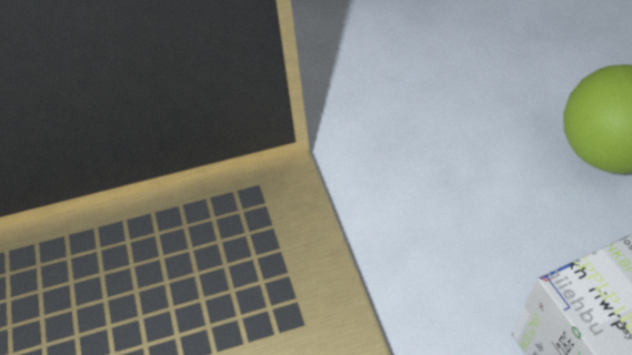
please estimate depth for the laptop @ <89, 185>
Answer:
Depth: 462 mm.
How far does pixel <580, 63> lie from the point of view of this shot?
Answer:
I'd estimate 559 mm.
how far away is pixel <63, 351> from the camera in this shot
Answer:
The depth is 408 mm.
